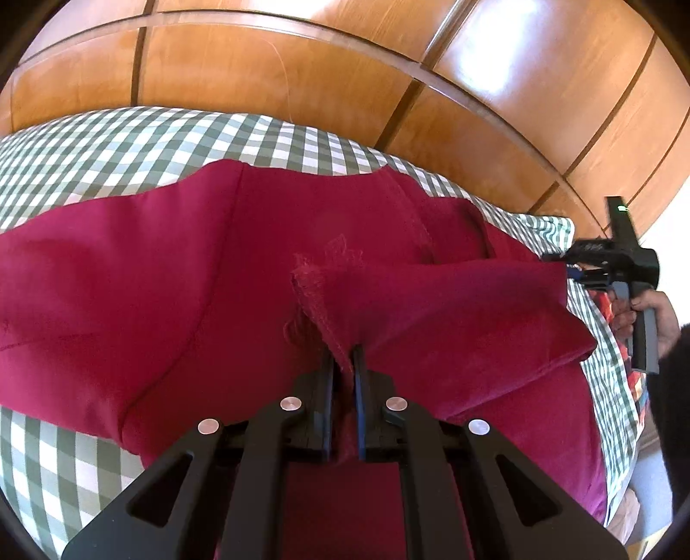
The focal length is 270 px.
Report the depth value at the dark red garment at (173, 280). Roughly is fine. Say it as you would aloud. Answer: One hundred fourteen millimetres
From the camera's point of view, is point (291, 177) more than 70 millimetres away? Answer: Yes
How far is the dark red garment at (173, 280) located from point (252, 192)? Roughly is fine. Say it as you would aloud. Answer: Eighty-one millimetres
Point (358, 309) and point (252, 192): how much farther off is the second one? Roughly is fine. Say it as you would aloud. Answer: Thirty-six millimetres
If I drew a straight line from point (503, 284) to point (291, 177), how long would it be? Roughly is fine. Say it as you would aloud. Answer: One hundred seventy-one millimetres
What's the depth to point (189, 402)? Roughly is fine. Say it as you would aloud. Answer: Ninety-three millimetres
